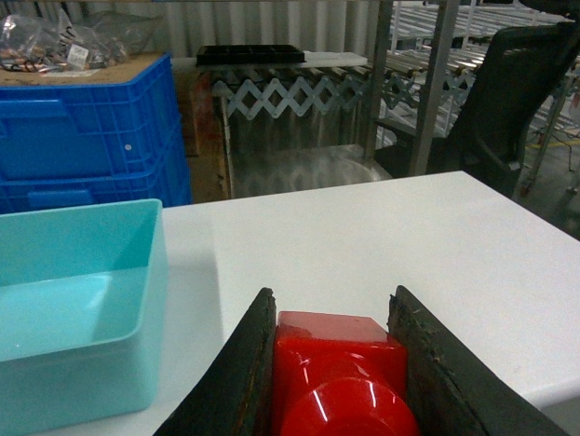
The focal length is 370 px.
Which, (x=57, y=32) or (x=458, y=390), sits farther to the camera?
(x=57, y=32)

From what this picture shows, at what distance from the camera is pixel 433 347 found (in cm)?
7.4

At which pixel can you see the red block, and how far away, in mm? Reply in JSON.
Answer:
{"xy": [339, 374], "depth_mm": 74}

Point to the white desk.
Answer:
(365,235)

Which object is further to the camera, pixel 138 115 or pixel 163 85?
pixel 163 85

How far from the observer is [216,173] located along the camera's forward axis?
3.835 ft

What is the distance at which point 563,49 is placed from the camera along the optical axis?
1127mm

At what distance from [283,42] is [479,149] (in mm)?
1320

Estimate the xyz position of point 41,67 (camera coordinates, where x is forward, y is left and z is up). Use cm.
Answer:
(76.4, 50.0, 30.3)

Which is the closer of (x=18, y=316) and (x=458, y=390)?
(x=458, y=390)

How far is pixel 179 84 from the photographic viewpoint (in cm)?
105.5

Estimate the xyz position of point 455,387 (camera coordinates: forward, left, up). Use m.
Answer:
(0.066, -0.030, -0.030)

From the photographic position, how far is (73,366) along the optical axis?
288mm

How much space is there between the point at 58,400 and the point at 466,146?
1325 millimetres

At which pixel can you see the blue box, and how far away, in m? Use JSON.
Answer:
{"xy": [77, 361], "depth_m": 0.285}

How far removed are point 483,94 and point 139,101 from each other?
0.995 meters

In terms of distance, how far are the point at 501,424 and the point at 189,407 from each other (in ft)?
0.169

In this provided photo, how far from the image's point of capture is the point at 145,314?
0.325 metres

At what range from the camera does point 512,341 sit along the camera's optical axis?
427 mm

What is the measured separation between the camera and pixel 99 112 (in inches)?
24.62
